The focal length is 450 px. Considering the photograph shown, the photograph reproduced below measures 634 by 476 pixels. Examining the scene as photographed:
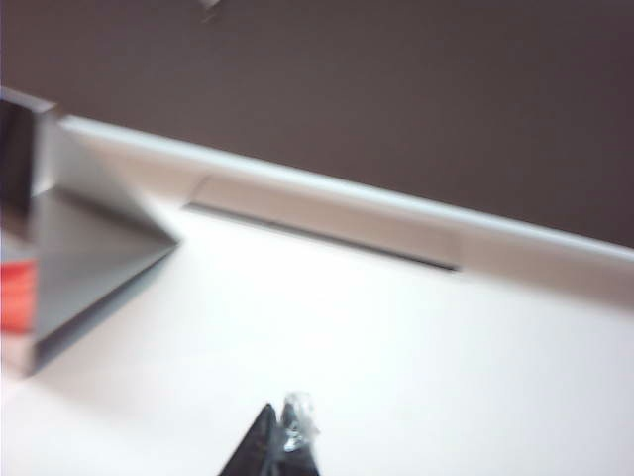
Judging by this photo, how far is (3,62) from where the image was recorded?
65.9 centimetres

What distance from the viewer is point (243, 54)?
0.591 m

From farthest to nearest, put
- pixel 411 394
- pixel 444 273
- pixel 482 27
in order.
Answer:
pixel 444 273 → pixel 482 27 → pixel 411 394

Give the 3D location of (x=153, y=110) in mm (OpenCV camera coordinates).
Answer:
(-249, -185, 665)

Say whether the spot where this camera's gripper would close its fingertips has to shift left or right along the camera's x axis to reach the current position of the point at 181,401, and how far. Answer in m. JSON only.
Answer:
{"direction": "left", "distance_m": 0.111}

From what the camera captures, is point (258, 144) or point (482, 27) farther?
point (258, 144)

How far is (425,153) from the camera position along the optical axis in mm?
629

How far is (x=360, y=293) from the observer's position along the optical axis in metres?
0.530

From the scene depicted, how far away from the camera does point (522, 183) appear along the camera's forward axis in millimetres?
632

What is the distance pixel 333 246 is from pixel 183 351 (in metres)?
0.240

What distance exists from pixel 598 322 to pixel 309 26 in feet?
1.683

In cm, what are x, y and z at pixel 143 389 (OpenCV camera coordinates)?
(-15.4, 13.1, 38.9)

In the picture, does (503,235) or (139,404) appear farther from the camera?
(503,235)

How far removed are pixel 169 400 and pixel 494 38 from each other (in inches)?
20.34

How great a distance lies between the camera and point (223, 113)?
64.8 cm

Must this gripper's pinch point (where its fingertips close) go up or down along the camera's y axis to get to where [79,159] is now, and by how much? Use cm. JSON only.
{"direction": "up", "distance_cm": 10.3}

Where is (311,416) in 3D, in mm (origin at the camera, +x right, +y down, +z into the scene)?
(-10, 157, 397)

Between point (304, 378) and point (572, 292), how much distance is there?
0.396 m

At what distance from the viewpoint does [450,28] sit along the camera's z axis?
20.86 inches

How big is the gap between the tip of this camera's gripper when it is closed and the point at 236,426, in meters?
0.313

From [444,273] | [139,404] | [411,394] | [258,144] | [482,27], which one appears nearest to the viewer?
[139,404]

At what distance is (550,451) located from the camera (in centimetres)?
40.9

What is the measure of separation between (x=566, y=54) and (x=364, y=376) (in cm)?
43.2

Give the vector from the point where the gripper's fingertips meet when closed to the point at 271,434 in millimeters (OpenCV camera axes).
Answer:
(-1, 2, -5)

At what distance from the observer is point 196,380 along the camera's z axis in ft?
1.328

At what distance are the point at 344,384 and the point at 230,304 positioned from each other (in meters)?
0.147
